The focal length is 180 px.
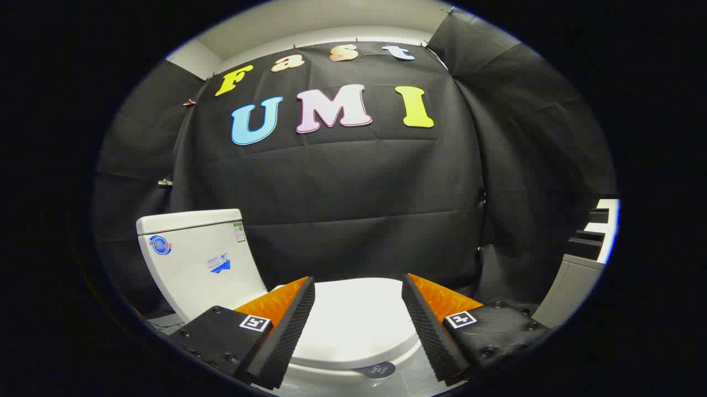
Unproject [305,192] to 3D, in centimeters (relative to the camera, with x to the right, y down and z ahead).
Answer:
(-22.4, -4.2, 73.2)

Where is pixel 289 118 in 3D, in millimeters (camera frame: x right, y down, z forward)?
(-325, -445, 710)

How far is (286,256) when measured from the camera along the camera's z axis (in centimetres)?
74.0

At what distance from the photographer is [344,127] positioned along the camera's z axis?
2.371 feet

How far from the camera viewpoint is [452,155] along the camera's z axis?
0.74 m

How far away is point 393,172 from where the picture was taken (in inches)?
29.20

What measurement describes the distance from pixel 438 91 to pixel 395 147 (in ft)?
1.73

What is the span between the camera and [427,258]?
76.9cm

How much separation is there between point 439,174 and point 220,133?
117.7 cm

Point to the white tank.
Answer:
[199, 262]

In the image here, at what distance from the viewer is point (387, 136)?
28.60 inches

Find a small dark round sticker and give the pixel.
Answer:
(375, 369)

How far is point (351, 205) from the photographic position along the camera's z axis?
0.74m

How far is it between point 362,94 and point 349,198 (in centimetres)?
59.3

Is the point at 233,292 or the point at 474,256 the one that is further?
the point at 474,256

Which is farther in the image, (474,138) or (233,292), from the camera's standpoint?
(474,138)

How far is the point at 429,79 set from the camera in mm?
733

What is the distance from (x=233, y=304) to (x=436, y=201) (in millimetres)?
894
